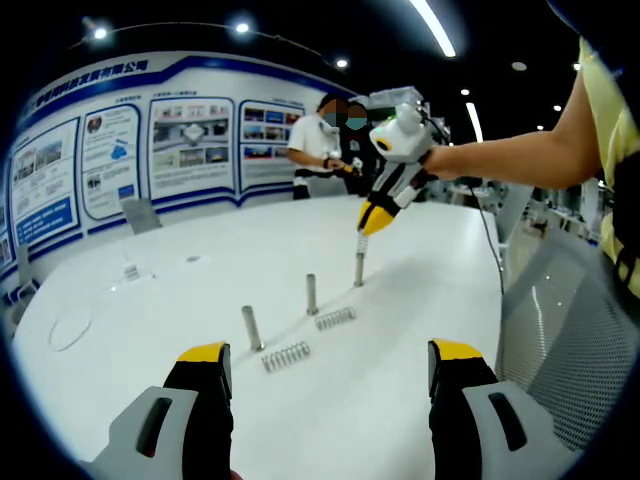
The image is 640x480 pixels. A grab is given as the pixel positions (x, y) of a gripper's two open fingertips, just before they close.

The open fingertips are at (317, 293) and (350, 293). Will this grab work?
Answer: No

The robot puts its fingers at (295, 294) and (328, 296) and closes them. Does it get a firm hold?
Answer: Yes

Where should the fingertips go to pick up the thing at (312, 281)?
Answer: [[293, 294], [330, 297]]

